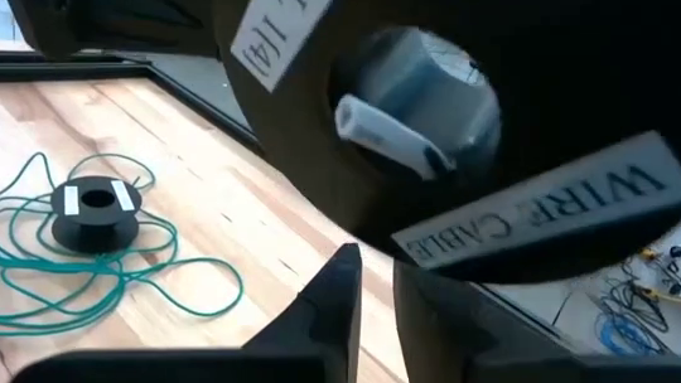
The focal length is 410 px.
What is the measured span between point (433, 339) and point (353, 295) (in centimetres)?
1.6

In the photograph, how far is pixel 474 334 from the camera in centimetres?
6.2

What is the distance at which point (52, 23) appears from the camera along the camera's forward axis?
0.091 m

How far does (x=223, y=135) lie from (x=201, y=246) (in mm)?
258

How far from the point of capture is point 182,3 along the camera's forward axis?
3.71 inches

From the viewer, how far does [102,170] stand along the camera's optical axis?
45.1 cm

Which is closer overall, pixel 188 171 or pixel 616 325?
pixel 188 171

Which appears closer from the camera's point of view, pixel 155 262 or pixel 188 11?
pixel 188 11

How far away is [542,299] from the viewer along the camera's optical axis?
5.761 ft

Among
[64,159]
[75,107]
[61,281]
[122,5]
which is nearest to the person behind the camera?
[122,5]

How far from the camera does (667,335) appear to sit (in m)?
1.767

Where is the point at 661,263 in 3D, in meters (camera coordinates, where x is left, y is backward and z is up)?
(-1.864, -2.341, -0.421)

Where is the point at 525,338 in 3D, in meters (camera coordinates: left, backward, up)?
(-0.028, -0.061, -0.022)

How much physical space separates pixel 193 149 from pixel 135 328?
0.974 feet

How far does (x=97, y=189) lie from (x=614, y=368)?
39.9 centimetres

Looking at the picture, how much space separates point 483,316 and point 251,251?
1.177 ft

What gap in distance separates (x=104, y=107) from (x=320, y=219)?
36.1cm

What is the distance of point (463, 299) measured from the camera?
2.92 inches

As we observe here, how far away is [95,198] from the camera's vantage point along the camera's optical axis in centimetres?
35.2

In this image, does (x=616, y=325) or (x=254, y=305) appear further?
(x=616, y=325)

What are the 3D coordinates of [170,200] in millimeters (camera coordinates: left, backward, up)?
(183, -438, -10)

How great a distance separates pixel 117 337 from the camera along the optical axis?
290mm

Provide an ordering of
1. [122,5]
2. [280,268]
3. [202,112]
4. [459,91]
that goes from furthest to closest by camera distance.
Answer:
[202,112], [280,268], [122,5], [459,91]
